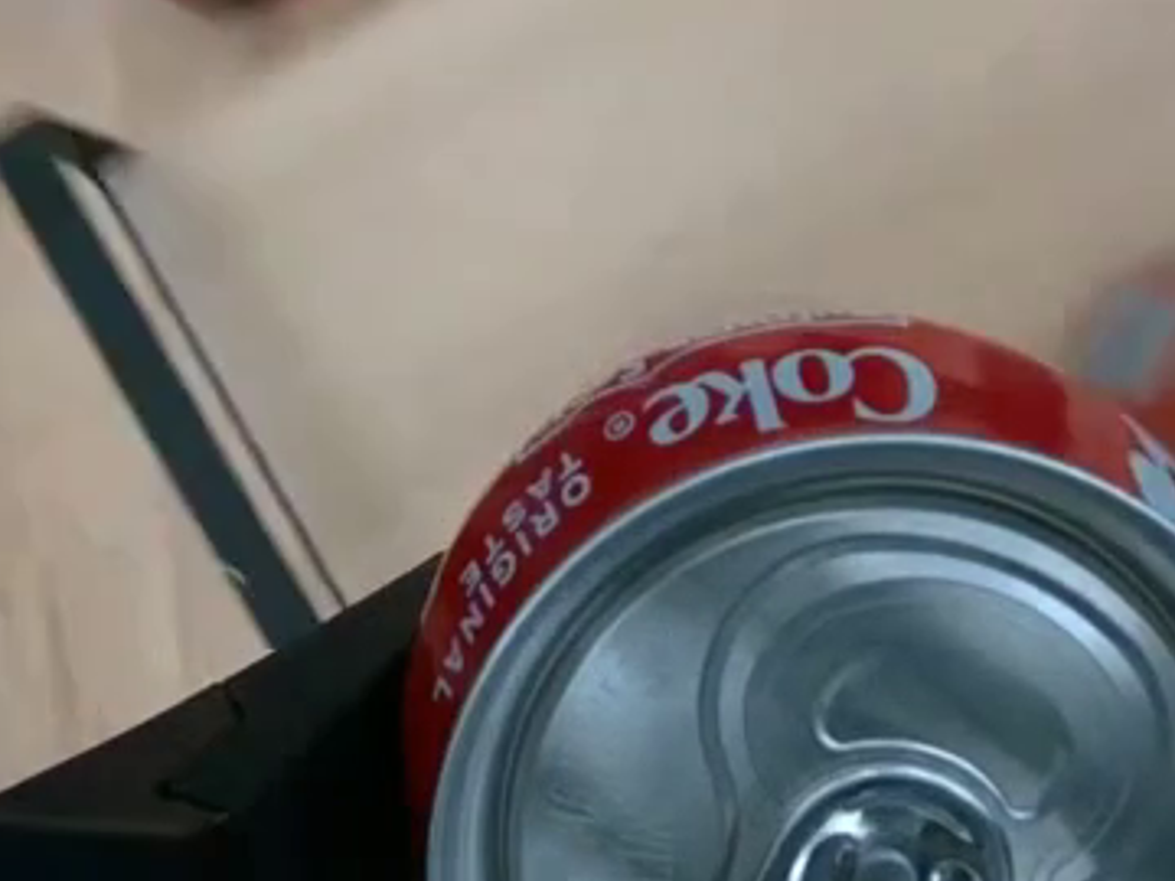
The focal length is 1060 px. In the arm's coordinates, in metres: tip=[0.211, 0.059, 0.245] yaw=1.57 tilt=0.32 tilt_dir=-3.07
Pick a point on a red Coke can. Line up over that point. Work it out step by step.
Red Coke can: pixel (873, 696)
Going straight down, the gripper lands at: (817, 588)
Gap right in the image ≈ 0.001 m
Gap up in the image ≈ 0.001 m
Image right, in the arm's axes = (cos(yaw), sin(yaw)) = (cos(1.57), sin(1.57)) = (0.001, 1.000)
Image up, in the arm's axes = (-sin(yaw), cos(yaw)) = (-1.000, 0.001)
Move = gap right × image right + gap up × image up = 0.001 × (0.001, 1.000) + 0.001 × (-1.000, 0.001) = (-0.001, 0.001) m
New position = tip + move = (0.211, 0.059) + (-0.001, 0.001) = (0.210, 0.060) m
Distance to move = √((-0.001)² + 0.001²) = 0.001 m
Already lined up (within 0.02 m)? 0.001 < 0.02, so yes
